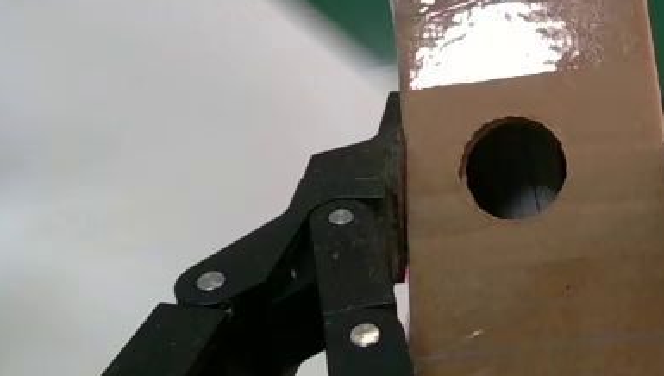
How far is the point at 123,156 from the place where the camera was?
59.1 cm

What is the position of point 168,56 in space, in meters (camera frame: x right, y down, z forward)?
(-0.128, -0.108, 0.635)

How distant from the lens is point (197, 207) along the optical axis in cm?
56.2

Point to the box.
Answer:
(544, 328)

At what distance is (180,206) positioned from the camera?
0.565 m

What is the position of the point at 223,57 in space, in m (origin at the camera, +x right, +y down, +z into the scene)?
(-0.085, -0.106, 0.629)

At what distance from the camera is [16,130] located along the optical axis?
2.022 ft

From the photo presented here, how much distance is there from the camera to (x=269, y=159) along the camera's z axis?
57.8cm

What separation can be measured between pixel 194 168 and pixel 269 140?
57 mm

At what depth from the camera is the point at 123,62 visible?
63.5 cm

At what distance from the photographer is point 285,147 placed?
58.2 cm

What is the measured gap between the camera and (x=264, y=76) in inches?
24.28
